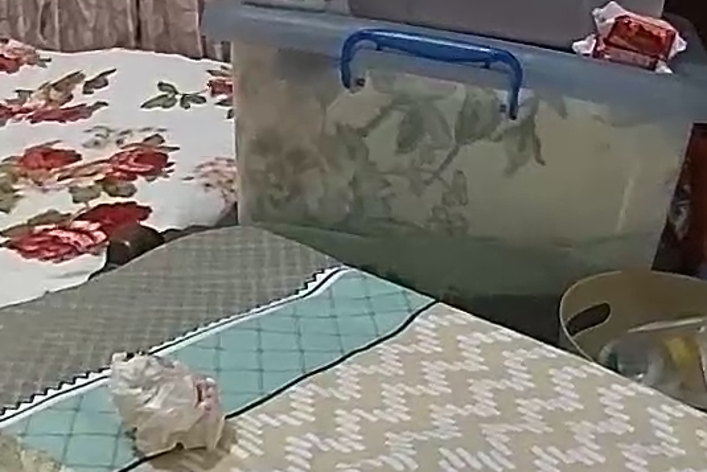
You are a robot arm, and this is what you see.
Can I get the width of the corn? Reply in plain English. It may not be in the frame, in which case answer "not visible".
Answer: not visible
Any idea how wide the crumpled paper wad is? Reply in plain English. It may not be in the frame, in which case answer "not visible".
Answer: In reality, the crumpled paper wad is 54 mm wide.
